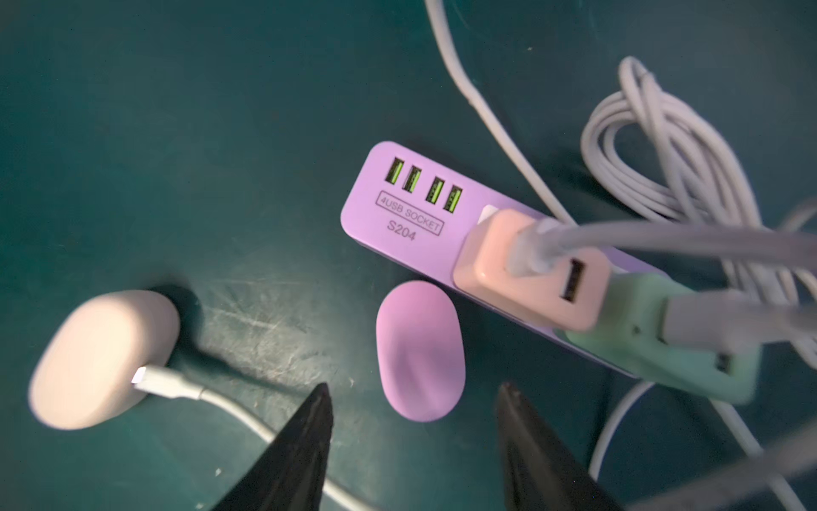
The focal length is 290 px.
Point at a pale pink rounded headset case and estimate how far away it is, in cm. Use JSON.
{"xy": [97, 354], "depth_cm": 12.9}
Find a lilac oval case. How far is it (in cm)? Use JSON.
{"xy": [419, 345], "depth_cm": 13.3}
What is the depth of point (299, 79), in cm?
17.9
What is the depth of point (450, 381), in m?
0.132
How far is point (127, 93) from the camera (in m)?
0.176
